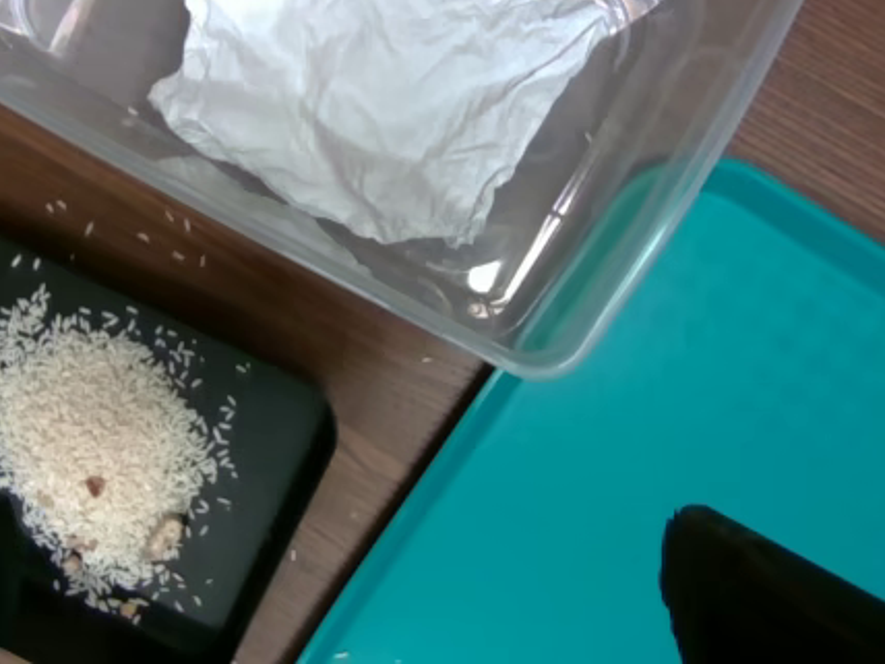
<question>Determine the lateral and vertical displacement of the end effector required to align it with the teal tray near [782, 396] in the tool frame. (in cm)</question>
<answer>Right 20.9 cm; down 11.2 cm</answer>
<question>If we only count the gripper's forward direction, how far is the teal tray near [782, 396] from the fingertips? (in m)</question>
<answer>0.196 m</answer>
